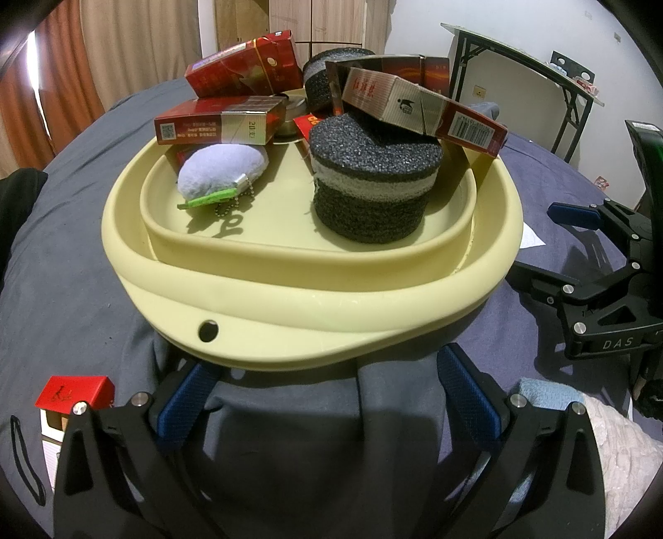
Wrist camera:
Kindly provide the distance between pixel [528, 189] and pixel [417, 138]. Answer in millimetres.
186 millimetres
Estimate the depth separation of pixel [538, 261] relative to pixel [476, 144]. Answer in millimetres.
32 millimetres
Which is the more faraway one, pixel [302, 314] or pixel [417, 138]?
Pixel [417, 138]
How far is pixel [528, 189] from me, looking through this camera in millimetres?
192 millimetres
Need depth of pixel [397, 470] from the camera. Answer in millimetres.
75 millimetres
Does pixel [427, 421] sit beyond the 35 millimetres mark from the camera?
Yep
